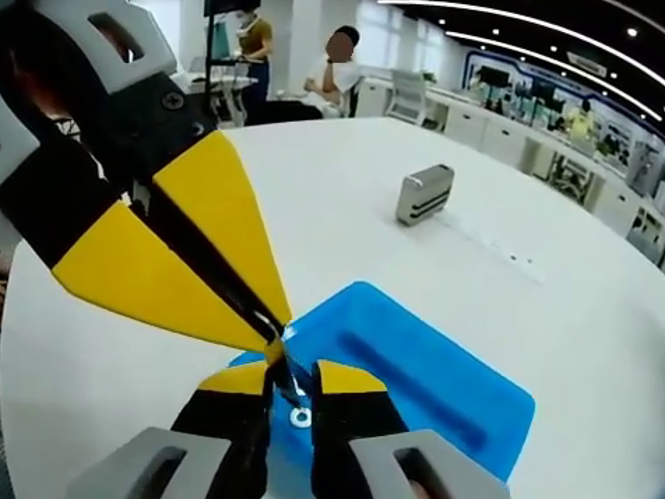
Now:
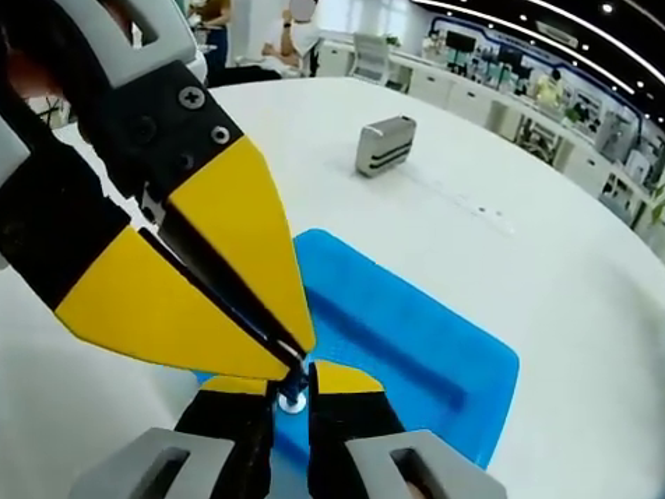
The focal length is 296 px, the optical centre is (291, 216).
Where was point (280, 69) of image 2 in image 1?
[321, 105]
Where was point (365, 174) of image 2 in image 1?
[405, 223]
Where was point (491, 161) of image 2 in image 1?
[524, 206]
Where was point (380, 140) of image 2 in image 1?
[421, 191]
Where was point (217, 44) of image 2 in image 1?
[258, 77]
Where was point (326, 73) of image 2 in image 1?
[364, 112]
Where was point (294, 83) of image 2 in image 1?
[333, 123]
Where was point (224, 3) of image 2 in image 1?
[265, 35]
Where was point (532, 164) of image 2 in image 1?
[564, 206]
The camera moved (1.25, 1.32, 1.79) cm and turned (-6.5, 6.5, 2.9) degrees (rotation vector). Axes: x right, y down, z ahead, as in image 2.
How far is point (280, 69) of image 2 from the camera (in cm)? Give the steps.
Match in image 1: (321, 105)
Lens distortion: too large to triangulate
Depth ≈ 192.9 cm
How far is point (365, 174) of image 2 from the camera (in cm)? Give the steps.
Match in image 1: (405, 223)
Lens distortion: too large to triangulate
Depth ≈ 38.8 cm
